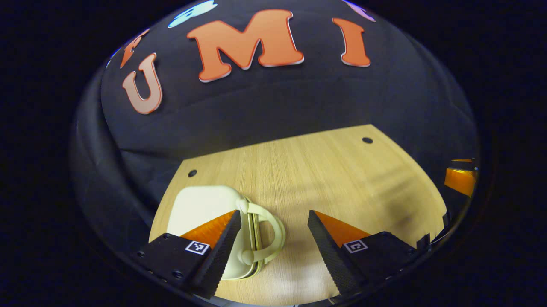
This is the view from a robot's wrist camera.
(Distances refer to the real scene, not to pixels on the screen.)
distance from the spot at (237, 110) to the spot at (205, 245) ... 52.4 centimetres.
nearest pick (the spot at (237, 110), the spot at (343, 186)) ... The spot at (343, 186).
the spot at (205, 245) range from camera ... 6.7 centimetres.
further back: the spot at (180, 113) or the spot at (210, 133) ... The spot at (210, 133).
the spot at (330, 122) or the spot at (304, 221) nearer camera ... The spot at (304, 221).
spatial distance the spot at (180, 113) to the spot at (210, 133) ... 18.3 centimetres.
